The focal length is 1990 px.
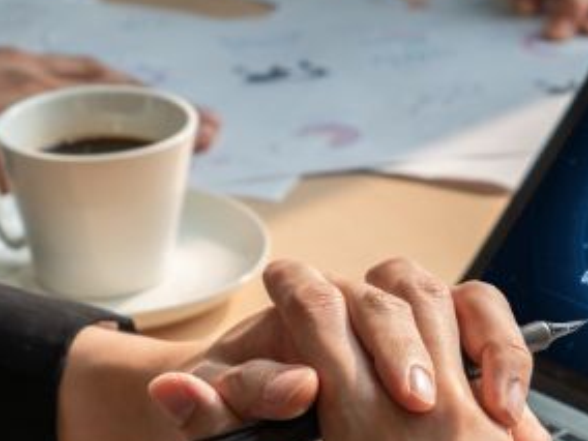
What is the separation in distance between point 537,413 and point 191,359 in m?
0.18

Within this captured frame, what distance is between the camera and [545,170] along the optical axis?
1055mm

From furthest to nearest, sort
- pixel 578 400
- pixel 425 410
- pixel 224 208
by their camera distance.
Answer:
pixel 224 208 > pixel 578 400 > pixel 425 410

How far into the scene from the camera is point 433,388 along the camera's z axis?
822mm

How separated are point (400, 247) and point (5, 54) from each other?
37cm

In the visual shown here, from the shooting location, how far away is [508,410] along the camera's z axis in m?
0.83

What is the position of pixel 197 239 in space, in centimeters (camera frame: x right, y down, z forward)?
(-6, 1, 119)

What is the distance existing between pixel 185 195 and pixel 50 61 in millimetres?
236

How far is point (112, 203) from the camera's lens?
43.4 inches

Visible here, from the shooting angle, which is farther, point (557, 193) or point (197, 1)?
point (197, 1)

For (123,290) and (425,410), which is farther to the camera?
(123,290)

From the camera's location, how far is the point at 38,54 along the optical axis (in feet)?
4.68

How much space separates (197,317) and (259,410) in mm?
292

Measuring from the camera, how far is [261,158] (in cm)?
130

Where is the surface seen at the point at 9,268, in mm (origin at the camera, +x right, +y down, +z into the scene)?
(-167, 28, 1174)

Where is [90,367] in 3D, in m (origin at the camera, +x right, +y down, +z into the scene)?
(-0.10, 0.07, 0.95)

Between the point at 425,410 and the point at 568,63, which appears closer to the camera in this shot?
the point at 425,410

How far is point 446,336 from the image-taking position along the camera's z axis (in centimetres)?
85

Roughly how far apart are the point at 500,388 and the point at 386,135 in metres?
0.50

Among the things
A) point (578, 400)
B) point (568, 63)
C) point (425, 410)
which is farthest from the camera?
point (568, 63)

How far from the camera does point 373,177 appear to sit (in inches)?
50.1

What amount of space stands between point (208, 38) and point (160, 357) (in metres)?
0.57

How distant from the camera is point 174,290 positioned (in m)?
1.13
